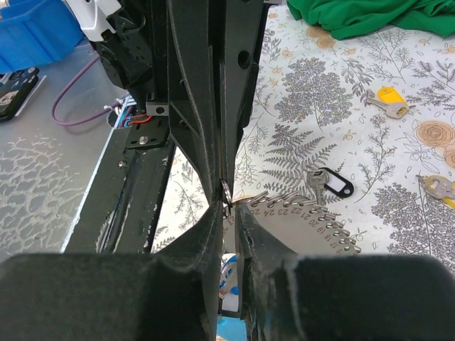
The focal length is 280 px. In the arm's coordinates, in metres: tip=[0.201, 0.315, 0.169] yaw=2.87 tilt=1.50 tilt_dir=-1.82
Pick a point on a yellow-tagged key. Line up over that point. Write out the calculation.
Yellow-tagged key: at (387, 94)
Spot straight below the gripper: (272, 284)
Error right in the image ≈ 0.175 m
Error up in the image ≈ 0.229 m
Image right, in the arm's axes = (cos(yaw), sin(yaw)) = (cos(2.87), sin(2.87)) = (-0.963, 0.268)
Image up, in the arm's axes = (-sin(yaw), cos(yaw)) = (-0.268, -0.963)
Move = error right × image right + error up × image up = 0.175 × (-0.963, 0.268) + 0.229 × (-0.268, -0.963) = (-0.230, -0.174) m
Target = tip + move = (0.201, 0.315) + (-0.230, -0.174) = (-0.029, 0.141) m
Length of the move = √((-0.230)² + (-0.174)²) = 0.288 m
Lined up to begin with (within 0.02 m)? 0.288 ≥ 0.02, so no
